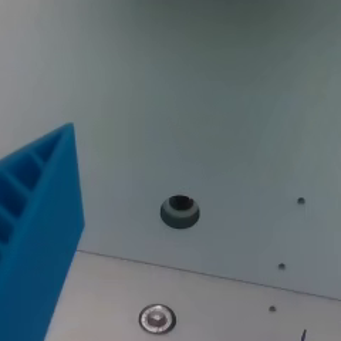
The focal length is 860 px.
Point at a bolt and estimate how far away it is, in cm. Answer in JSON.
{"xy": [157, 317], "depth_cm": 41.4}
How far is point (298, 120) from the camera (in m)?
0.373
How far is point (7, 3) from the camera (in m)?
0.352
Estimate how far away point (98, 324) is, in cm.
41.5
